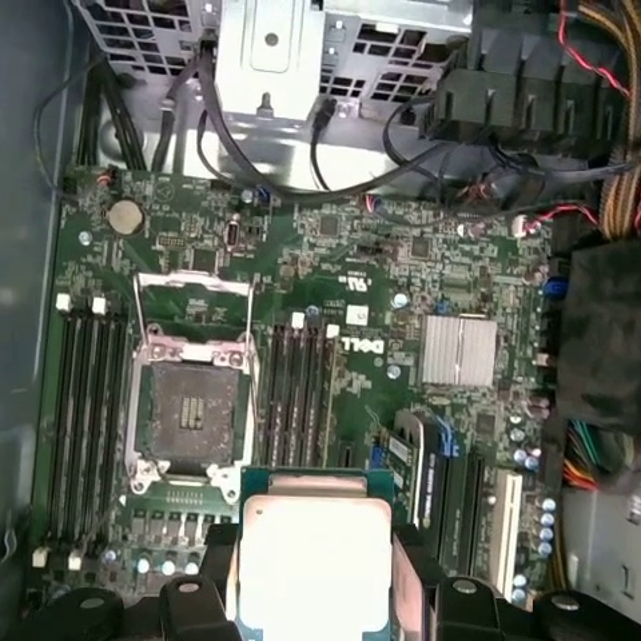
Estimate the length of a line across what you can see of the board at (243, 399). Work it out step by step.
True size ≈ 30.6 cm
Edge pixels: (44, 385), (539, 422)
Size in pixels = √((539 - 44)² + (422 - 385)²) = 496 px
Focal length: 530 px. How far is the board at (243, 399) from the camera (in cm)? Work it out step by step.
Depth = focal length · true size / size in pixels = 530 · 30.6 / 496 = 32.7 cm
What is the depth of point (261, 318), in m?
0.324
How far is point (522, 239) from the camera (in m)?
0.334
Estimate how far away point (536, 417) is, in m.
0.332
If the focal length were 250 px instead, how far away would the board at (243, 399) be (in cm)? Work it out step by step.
Depth = focal length · true size / size in pixels = 250 · 30.6 / 496 = 15.4 cm
